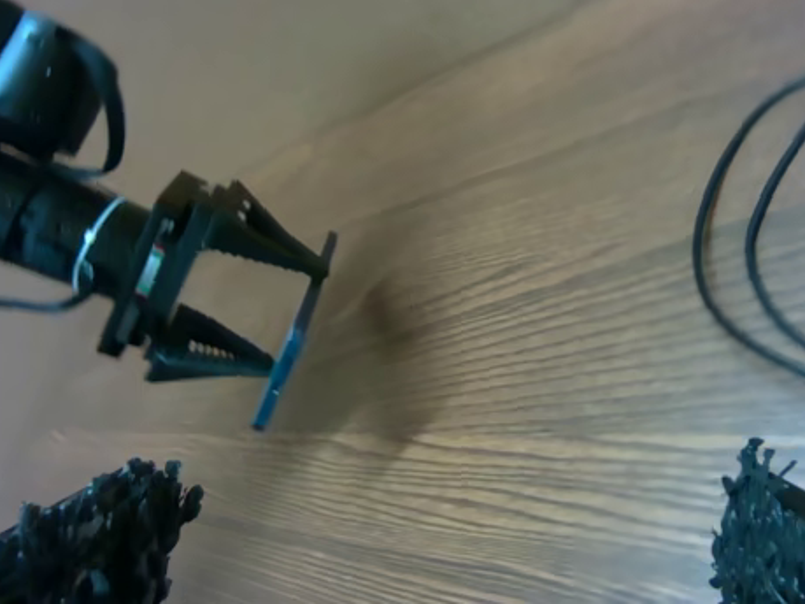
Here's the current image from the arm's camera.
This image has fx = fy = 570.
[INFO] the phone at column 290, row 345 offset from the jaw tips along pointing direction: 193mm.
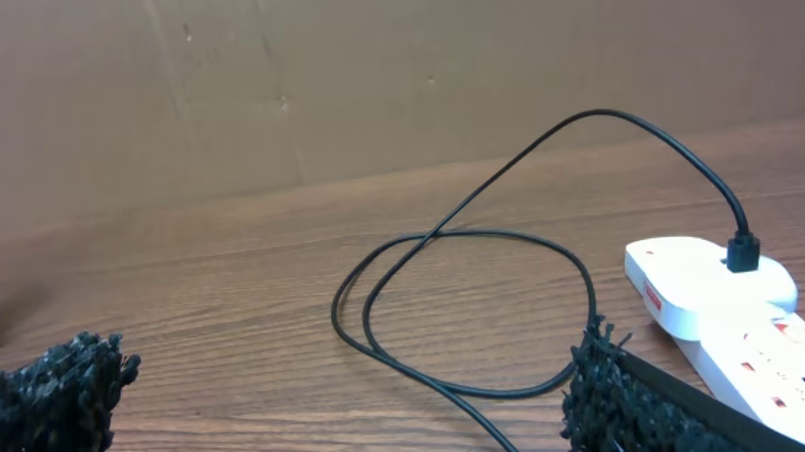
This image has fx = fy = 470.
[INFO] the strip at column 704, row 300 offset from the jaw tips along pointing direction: 146mm.
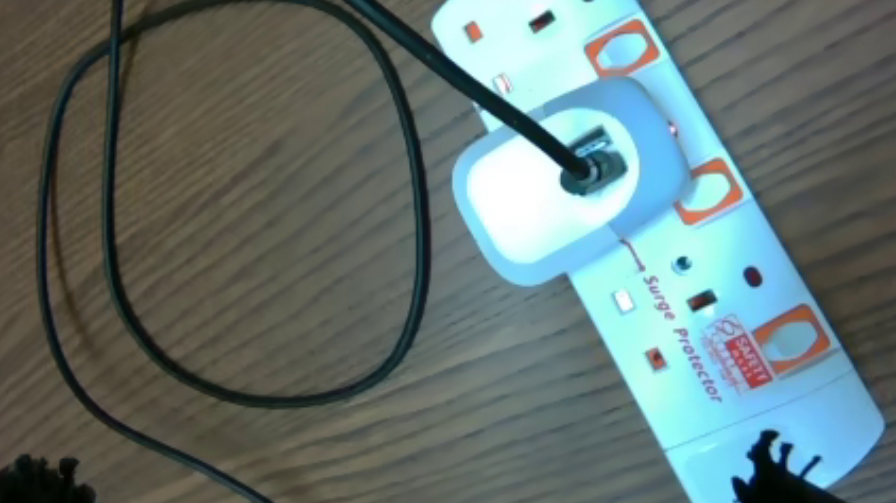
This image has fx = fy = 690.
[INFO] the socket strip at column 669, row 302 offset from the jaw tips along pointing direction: 129mm.
